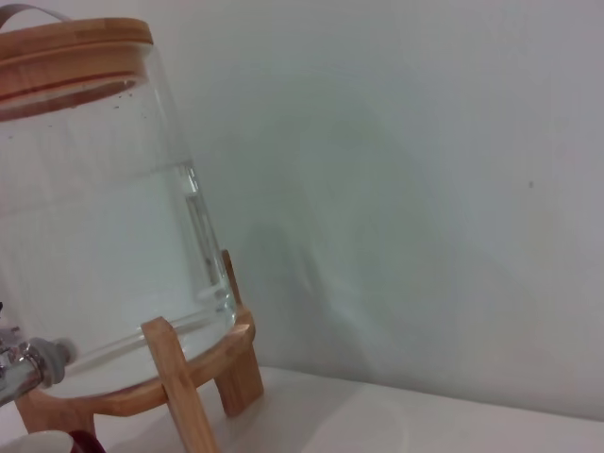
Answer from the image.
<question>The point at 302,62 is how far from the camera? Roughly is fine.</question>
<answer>441 mm</answer>
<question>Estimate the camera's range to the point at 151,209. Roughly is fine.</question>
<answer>363 mm</answer>
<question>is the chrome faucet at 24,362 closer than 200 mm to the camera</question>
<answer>no</answer>
